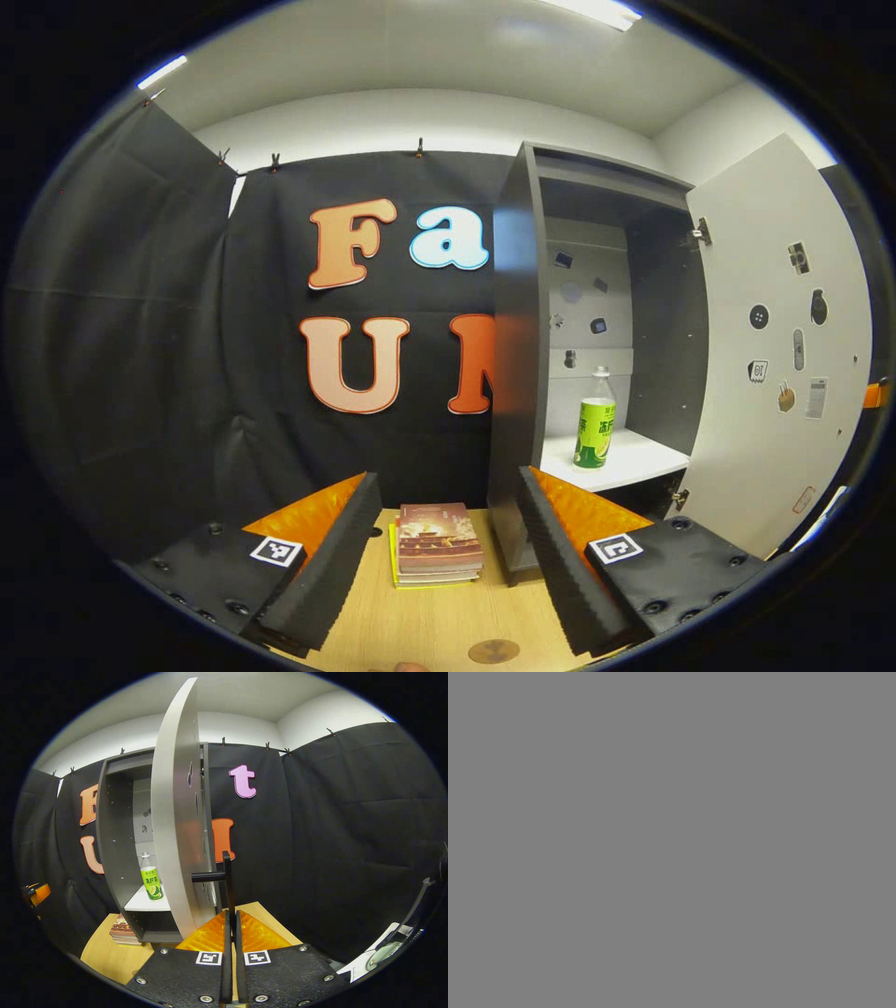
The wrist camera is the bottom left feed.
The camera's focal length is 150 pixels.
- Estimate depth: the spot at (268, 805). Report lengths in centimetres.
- Approximately 105.9 cm.
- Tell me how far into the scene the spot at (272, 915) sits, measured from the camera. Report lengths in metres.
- Approximately 1.107 m.
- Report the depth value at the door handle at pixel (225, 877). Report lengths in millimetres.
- Approximately 121 mm.
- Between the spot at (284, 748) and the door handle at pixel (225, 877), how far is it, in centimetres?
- Approximately 155.1 cm.
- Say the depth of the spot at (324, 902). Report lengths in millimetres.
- Approximately 754 mm.
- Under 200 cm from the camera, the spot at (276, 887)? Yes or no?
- Yes.
